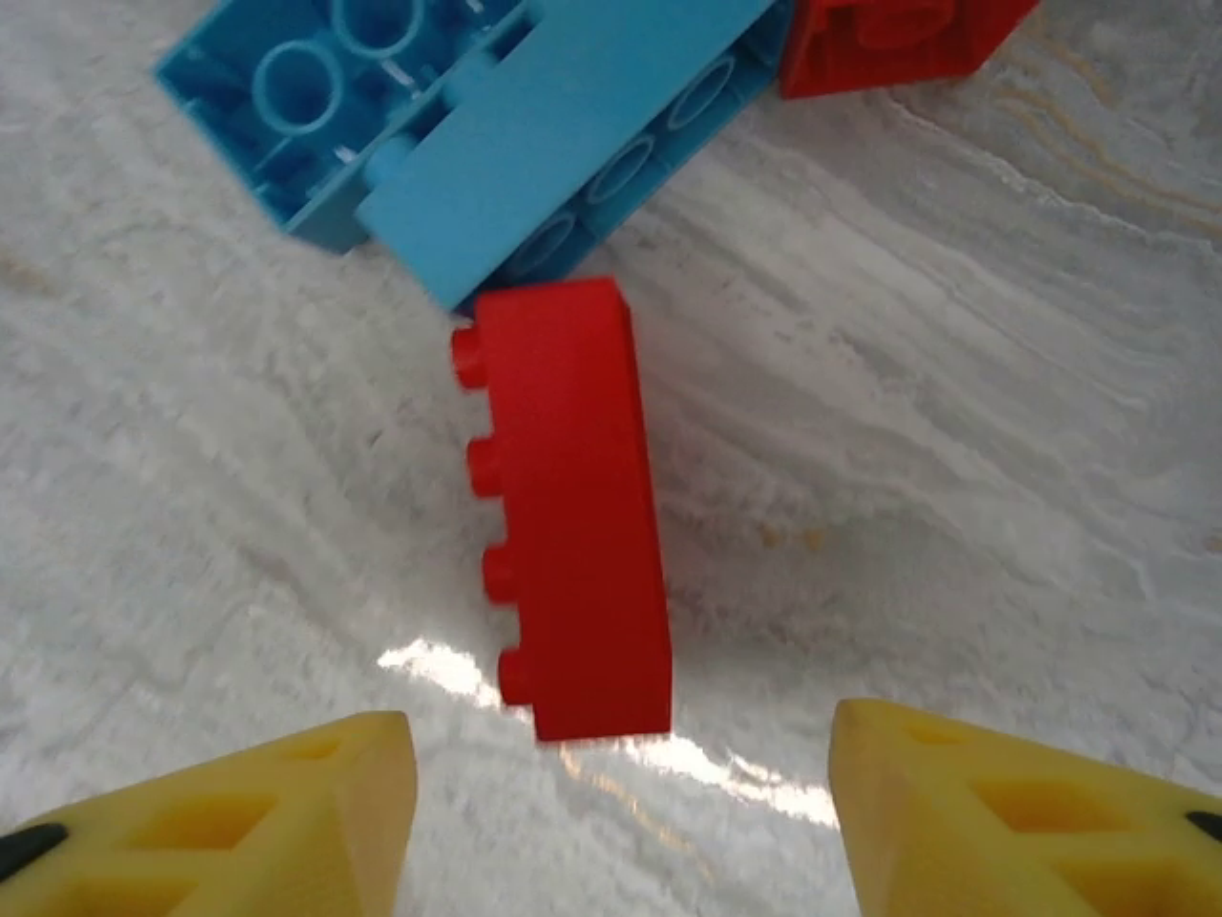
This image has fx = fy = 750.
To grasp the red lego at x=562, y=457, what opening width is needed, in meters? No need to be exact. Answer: approximately 0.02 meters
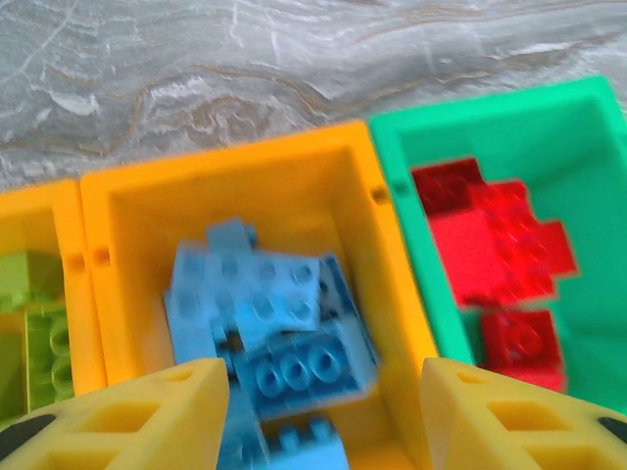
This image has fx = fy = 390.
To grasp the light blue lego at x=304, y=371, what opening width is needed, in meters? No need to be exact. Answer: approximately 0.03 meters
